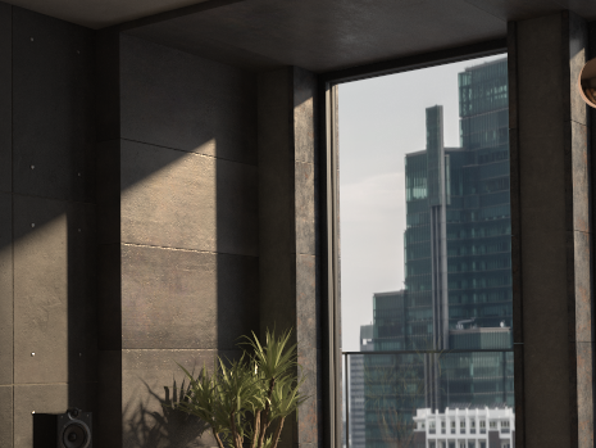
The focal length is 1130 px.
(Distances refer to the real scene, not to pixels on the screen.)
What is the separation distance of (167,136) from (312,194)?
1056mm

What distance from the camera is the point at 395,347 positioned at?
7030 millimetres

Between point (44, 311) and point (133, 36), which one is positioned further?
point (133, 36)

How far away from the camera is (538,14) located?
20.6ft

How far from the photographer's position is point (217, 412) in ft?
21.8

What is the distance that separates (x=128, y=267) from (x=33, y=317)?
614mm

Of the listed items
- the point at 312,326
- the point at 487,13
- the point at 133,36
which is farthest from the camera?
the point at 312,326

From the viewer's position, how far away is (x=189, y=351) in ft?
22.5

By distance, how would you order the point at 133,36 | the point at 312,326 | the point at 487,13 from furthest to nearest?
the point at 312,326 > the point at 133,36 > the point at 487,13

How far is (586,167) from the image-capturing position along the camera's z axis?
6.22m

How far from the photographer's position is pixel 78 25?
6.68 metres

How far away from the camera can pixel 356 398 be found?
7.17 metres

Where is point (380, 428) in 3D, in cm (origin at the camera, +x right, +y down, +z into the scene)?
(52, 128, 705)

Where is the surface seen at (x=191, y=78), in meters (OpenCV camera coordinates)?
(-0.64, -0.88, 7.09)

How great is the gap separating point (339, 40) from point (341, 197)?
109 centimetres

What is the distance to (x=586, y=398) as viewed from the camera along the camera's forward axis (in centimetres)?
600

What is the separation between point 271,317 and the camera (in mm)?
7325

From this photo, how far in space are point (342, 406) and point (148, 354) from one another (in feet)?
4.55

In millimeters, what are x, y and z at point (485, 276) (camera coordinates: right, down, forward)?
(1114, 312, 6678)

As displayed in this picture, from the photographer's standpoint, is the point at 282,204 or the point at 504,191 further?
the point at 282,204

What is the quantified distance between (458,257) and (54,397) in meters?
2.48

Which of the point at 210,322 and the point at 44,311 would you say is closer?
the point at 44,311

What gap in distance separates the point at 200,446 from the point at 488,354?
1.83 m
